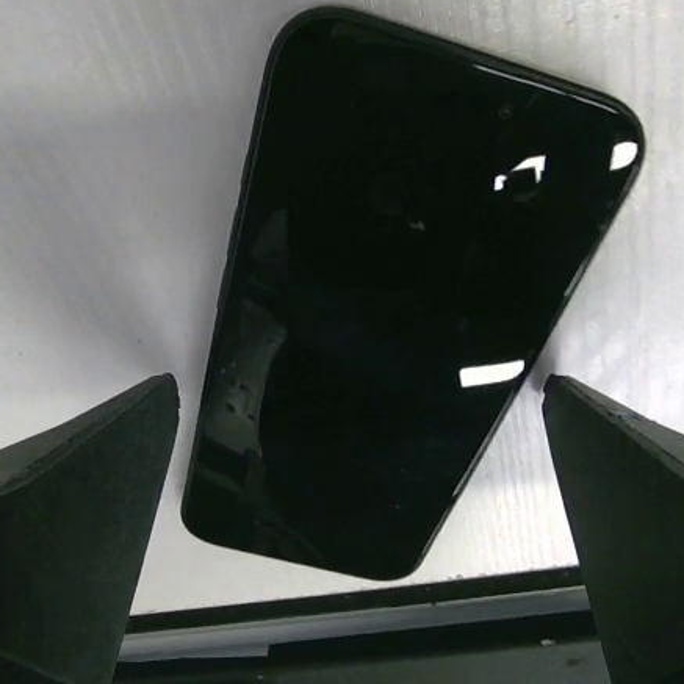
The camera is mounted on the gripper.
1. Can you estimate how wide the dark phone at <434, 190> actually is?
~7.0 cm
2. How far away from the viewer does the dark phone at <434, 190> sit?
~11.8 cm
